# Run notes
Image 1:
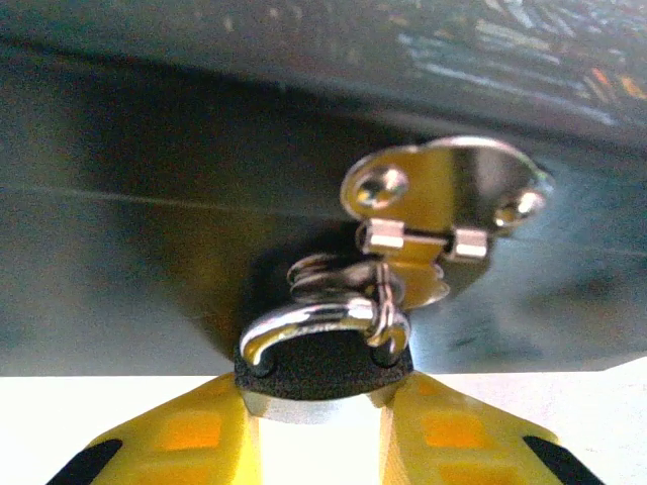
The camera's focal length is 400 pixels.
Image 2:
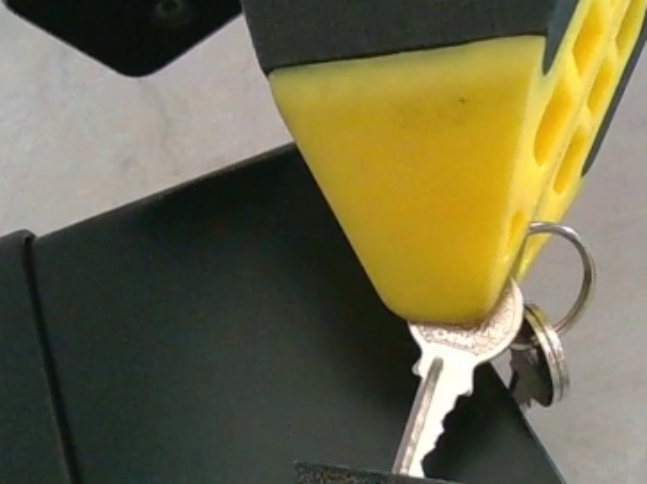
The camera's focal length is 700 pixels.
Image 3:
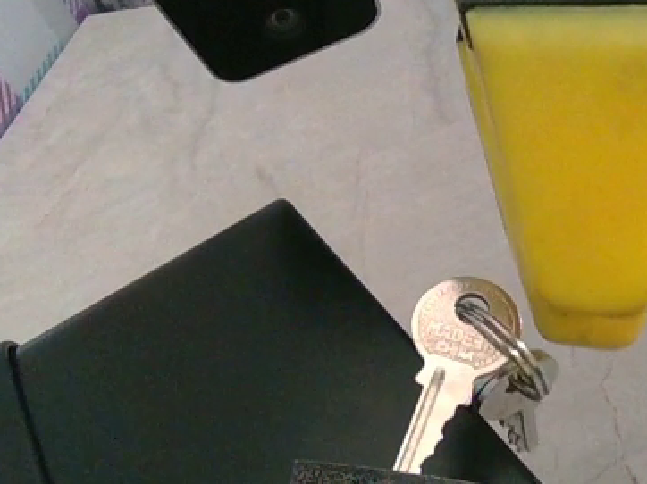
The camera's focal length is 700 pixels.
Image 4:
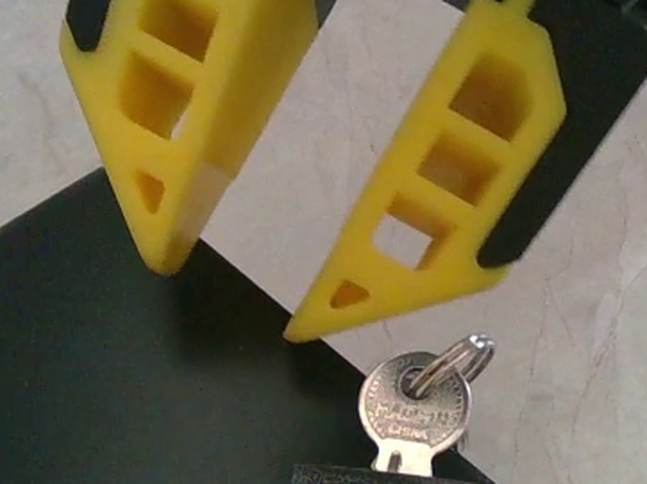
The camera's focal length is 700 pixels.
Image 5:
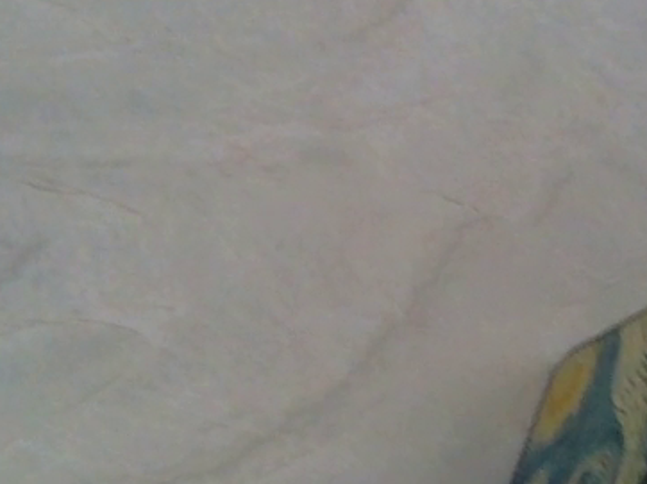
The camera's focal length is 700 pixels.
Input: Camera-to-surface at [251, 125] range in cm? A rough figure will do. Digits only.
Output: 35
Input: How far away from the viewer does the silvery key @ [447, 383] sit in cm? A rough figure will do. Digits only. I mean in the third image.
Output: 10
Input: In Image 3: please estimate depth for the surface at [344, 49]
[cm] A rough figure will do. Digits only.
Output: 54
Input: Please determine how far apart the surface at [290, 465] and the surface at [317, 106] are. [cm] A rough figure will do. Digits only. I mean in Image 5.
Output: 18
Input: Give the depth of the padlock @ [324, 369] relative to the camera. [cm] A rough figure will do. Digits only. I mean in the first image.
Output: 7
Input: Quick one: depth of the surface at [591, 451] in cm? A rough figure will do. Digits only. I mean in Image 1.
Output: 35
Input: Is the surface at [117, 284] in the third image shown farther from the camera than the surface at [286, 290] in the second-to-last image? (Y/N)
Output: Y.
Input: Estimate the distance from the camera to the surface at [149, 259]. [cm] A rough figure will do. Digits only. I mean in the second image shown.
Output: 14
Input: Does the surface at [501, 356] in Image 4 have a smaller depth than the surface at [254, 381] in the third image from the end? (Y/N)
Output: N.
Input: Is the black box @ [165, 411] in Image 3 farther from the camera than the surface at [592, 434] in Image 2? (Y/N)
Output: N.
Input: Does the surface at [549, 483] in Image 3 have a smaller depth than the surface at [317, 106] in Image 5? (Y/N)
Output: Y.
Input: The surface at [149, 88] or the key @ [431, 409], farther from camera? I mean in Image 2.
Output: surface at [149, 88]
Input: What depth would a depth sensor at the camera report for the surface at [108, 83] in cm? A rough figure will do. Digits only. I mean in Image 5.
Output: 35
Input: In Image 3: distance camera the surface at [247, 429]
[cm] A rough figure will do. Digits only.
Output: 13
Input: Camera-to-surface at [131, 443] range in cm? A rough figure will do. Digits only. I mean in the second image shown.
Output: 12
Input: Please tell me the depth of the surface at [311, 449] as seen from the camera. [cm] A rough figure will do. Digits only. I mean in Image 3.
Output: 12
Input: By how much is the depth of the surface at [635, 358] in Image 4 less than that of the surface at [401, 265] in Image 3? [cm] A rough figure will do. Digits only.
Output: 7
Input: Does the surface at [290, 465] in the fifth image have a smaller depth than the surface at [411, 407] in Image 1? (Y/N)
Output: N.
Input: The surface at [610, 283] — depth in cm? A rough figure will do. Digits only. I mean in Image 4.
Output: 34
